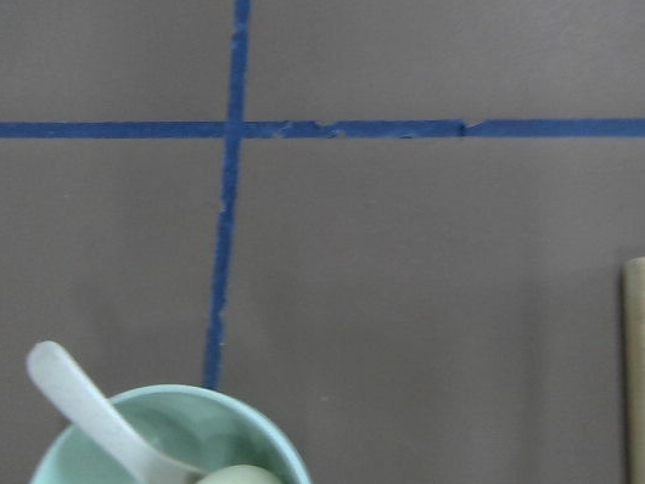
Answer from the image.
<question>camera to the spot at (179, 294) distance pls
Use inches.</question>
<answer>12.5 inches</answer>
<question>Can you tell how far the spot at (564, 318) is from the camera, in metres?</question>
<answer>0.282 metres</answer>
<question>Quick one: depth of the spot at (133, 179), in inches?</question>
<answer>13.0 inches</answer>
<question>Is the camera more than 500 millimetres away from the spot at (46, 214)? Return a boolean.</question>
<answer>false</answer>
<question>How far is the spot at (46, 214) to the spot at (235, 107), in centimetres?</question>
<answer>12.9 centimetres</answer>
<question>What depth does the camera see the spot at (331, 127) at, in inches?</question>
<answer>12.4 inches</answer>
